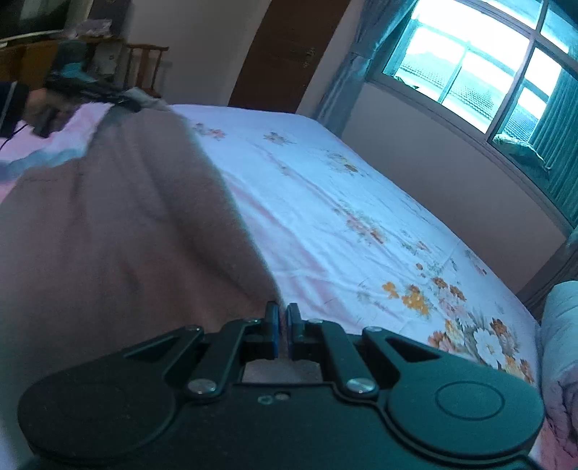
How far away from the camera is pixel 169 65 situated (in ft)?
5.595

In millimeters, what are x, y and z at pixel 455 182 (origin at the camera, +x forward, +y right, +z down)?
(1250, 943, -353)

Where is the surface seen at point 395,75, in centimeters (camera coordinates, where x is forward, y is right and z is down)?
(138.7, 71.4, -110.9)

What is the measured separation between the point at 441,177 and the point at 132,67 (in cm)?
217.2

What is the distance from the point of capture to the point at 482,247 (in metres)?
1.223

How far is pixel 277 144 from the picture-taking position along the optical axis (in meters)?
0.794

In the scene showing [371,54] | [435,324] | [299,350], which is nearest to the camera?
[299,350]

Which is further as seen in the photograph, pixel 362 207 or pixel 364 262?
pixel 362 207

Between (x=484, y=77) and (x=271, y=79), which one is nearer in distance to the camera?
(x=484, y=77)

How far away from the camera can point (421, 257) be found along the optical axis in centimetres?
59.1

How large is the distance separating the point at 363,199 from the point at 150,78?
6.294ft

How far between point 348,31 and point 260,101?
94.2 centimetres

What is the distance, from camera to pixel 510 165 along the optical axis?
1.009 m

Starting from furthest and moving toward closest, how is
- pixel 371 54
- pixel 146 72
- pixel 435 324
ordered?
pixel 146 72, pixel 371 54, pixel 435 324

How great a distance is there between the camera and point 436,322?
434 mm

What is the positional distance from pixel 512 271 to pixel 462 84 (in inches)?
44.46

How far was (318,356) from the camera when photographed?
0.094 m

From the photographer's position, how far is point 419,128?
1305 millimetres

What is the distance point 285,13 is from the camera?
1587 mm

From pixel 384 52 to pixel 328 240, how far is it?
1.576 metres

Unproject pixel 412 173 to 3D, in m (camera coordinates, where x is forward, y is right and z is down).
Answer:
(1.409, 0.742, -0.424)

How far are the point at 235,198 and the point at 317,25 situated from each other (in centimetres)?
183.4

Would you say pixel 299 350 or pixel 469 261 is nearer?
pixel 299 350
